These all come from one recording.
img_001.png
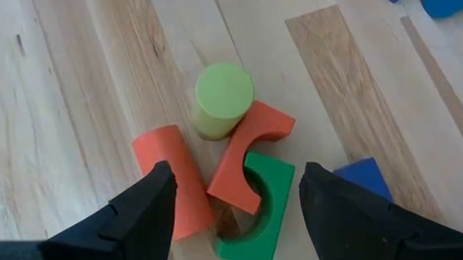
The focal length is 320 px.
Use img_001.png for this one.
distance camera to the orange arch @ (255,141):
19.2 cm.
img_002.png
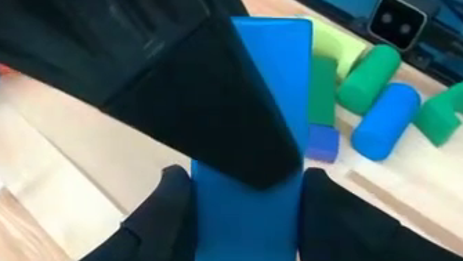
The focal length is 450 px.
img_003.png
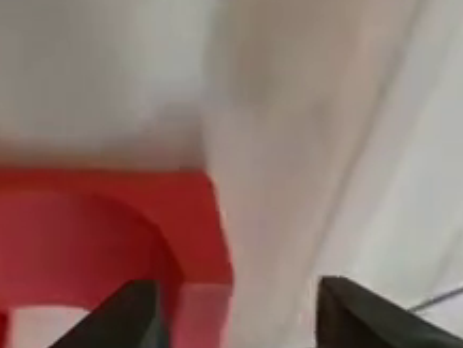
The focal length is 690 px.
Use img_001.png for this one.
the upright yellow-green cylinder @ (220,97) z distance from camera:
15.4 cm.
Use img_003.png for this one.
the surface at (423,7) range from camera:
12.1 cm.
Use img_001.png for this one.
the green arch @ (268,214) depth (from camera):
17.9 cm.
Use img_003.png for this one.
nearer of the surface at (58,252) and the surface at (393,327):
The surface at (393,327).
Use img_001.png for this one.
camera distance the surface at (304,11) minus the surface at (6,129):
5.4 cm.
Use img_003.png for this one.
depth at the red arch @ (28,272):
13.0 cm.
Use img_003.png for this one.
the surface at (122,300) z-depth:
9.4 cm.
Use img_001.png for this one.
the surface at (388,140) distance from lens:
23.0 cm.
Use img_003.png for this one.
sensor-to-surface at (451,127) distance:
13.8 cm.
